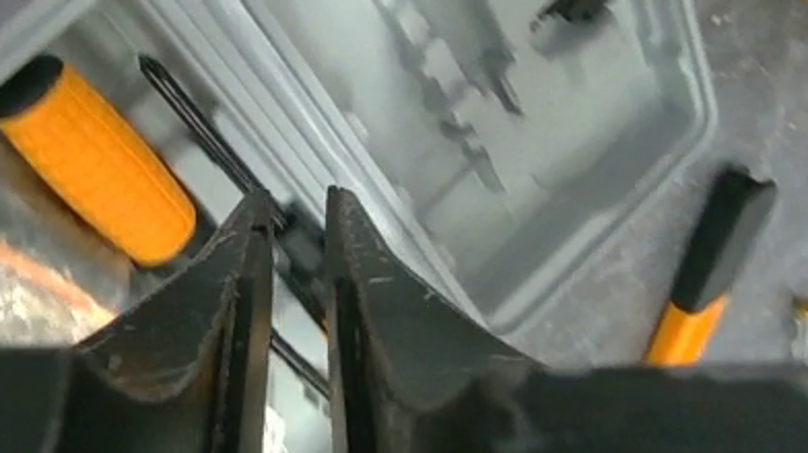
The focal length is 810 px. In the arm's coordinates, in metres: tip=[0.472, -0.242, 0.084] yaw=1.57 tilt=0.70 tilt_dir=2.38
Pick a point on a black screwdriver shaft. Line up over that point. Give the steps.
Black screwdriver shaft: at (188, 116)
Where the gripper would land: (187, 121)
Gap right in the picture ≈ 0.000 m
Gap up in the picture ≈ 0.001 m
Picture right, in the arm's axes = (cos(yaw), sin(yaw)) = (cos(1.57), sin(1.57)) = (0.001, 1.000)
Picture up, in the arm's axes = (-sin(yaw), cos(yaw)) = (-1.000, 0.001)
Move = gap right × picture right + gap up × picture up = 0.000 × (0.001, 1.000) + 0.001 × (-1.000, 0.001) = (-0.001, 0.000) m
Goal = tip + move = (0.472, -0.242) + (-0.001, 0.000) = (0.471, -0.242) m
Length of the move = √((-0.001)² + 0.000²) = 0.001 m
Lined up to begin with (within 0.02 m)? 0.001 < 0.02, so yes
